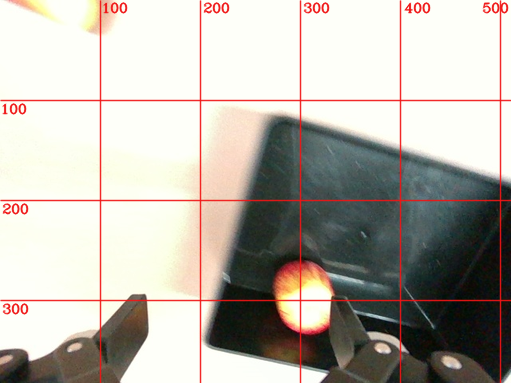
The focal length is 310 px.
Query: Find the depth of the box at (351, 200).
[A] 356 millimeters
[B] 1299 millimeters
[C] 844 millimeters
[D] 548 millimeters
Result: [A] 356 millimeters
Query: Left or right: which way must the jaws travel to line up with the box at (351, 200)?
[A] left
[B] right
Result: [B] right
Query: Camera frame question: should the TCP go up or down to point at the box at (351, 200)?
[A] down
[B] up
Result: [B] up
